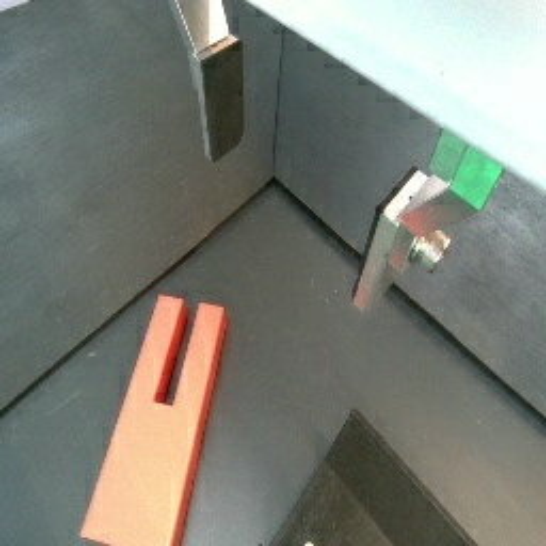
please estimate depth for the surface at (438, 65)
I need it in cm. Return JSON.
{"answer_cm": 6.5}
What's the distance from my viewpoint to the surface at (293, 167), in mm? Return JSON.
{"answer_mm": 395}
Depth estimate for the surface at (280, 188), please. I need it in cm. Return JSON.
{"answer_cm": 41.0}
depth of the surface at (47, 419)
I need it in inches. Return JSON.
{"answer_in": 11.0}
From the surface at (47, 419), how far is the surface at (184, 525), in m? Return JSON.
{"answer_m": 0.137}
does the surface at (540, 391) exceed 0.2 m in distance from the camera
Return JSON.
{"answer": true}
